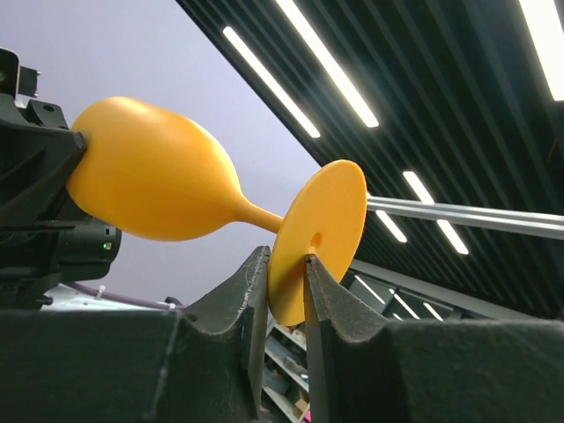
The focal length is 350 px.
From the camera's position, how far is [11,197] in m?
0.216

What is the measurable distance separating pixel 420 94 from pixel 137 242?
1928 millimetres

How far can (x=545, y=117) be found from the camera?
181.2 cm

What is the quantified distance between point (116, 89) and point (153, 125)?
605mm

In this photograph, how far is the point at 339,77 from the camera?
237.4 cm

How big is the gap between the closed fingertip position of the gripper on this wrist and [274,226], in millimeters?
24

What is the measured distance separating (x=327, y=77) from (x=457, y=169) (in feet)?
3.847

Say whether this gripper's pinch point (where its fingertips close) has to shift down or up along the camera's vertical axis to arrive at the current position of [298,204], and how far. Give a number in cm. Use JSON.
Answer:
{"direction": "up", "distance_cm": 2.2}

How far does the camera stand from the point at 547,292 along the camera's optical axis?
120.90 inches

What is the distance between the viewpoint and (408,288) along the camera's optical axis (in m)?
4.544

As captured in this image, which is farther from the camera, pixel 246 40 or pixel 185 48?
pixel 246 40

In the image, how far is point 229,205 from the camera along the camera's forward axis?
0.185 meters

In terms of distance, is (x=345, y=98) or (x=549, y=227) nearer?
(x=549, y=227)

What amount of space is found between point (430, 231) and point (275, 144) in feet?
9.876

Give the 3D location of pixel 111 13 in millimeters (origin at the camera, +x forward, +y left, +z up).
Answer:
(669, 347, 396)

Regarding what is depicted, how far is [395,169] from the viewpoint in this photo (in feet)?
9.733

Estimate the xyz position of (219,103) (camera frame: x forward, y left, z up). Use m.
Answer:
(0.811, 0.160, 0.262)

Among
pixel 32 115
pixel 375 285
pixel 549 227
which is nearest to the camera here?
pixel 32 115

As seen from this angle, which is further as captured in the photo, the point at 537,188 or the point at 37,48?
the point at 537,188

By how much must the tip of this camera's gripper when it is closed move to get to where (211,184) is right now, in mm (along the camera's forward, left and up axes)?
(36, 40, 35)

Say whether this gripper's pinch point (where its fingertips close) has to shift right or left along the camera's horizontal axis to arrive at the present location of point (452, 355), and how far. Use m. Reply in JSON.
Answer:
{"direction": "right", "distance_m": 0.016}

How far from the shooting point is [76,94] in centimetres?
65.6

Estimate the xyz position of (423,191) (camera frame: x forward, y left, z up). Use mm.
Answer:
(2905, -1151, 194)

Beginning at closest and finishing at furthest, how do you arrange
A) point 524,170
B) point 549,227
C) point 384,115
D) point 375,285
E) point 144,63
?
point 549,227
point 144,63
point 524,170
point 384,115
point 375,285

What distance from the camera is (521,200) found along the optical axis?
7.721ft

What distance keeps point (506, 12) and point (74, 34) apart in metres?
1.707

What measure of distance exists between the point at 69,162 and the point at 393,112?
247.4 cm
